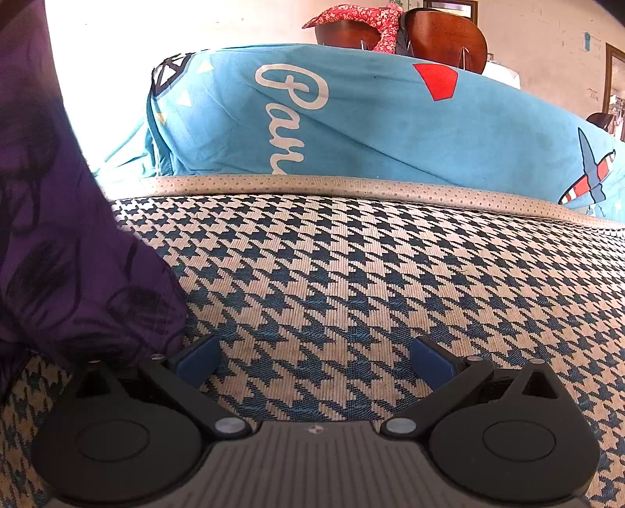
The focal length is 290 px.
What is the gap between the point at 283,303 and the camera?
17.0 centimetres

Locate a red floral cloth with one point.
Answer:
[367,19]

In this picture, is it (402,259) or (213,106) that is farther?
(213,106)

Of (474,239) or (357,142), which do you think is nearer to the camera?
(474,239)

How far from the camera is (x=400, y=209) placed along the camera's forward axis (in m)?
0.267

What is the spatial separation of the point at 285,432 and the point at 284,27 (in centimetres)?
151.1

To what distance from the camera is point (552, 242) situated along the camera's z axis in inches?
9.38

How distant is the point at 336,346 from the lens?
0.488ft

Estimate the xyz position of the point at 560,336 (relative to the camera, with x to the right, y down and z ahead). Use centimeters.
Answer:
(17.4, 4.6, 14.7)

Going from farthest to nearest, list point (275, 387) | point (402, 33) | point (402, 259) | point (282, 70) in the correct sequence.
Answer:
point (402, 33) > point (282, 70) > point (402, 259) > point (275, 387)

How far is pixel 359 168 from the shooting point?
30.5cm

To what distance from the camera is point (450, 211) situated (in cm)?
27.1

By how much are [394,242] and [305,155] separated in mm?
150

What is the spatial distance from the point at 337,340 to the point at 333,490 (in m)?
0.115

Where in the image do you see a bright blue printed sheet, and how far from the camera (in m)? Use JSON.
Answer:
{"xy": [371, 117], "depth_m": 0.283}

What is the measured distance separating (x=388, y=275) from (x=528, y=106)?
0.339m

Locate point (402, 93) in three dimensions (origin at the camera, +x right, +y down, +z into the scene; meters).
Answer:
(0.098, -0.199, 0.273)

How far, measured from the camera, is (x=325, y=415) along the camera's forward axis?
0.120 m

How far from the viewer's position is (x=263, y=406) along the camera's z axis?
12.2cm
